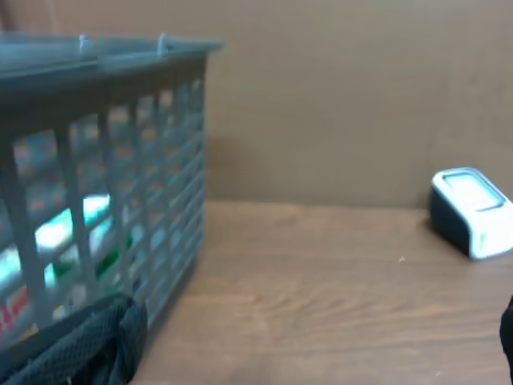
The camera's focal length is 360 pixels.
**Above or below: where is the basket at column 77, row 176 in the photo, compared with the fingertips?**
above

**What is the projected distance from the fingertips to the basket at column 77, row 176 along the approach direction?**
121 millimeters

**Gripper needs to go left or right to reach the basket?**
left

